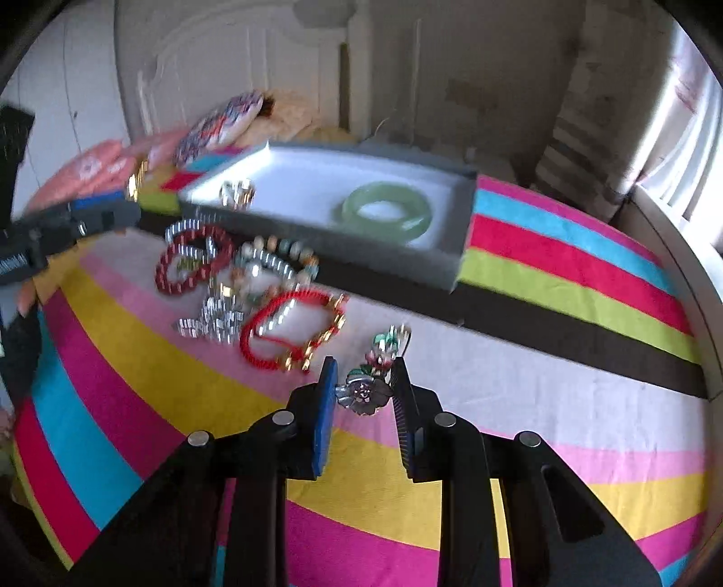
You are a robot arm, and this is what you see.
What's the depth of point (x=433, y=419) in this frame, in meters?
Seen from the camera, point (x=433, y=419) lies at a depth of 0.074 meters.
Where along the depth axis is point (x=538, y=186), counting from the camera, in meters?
Point (x=538, y=186) lies at roughly 0.599 meters from the camera.
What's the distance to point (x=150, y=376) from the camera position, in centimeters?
The z-distance from the camera to point (x=150, y=376) is 14.1 centimeters.
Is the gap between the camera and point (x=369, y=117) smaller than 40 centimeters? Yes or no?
No
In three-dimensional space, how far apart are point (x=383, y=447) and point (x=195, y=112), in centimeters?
The distance separating point (x=383, y=447) and point (x=195, y=112) is roughly 165.0 centimeters.
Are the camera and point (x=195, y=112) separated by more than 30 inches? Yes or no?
Yes
